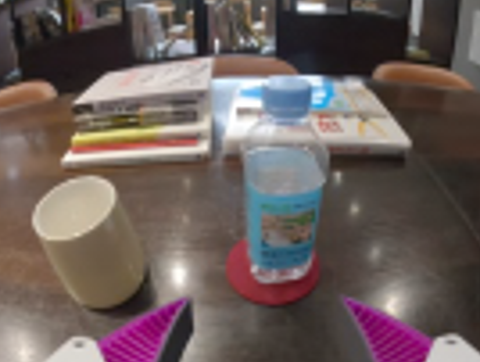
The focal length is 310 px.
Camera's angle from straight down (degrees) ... 54 deg
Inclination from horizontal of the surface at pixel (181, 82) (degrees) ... 2 deg
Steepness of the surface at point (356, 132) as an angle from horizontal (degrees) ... 4 deg
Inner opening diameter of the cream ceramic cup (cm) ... 7.7cm
